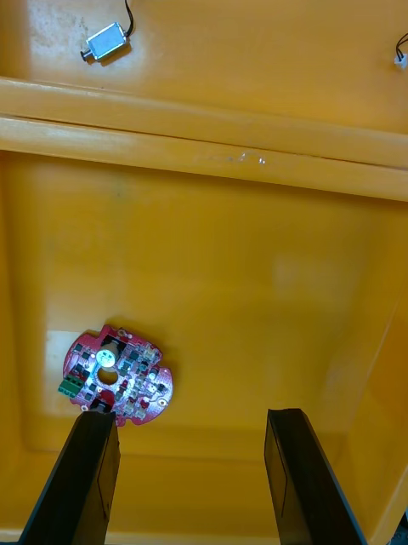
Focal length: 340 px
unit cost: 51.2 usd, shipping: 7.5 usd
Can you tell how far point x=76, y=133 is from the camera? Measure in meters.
0.151 m.
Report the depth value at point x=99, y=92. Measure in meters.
That's 0.149 m.
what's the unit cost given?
the unit cost is 51.2 usd.
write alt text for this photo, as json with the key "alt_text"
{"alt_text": "a gripper above a yellow-orange bin holding a roundish red circuit board, with small wired parts in the bin beyond"}
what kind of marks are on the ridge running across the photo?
small whitish scuffs
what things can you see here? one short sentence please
a roundish red circuit board, a small silver motor-like part with a wire, a small white connector with dark wires, yellow-orange bins and two dark gripper fingers.
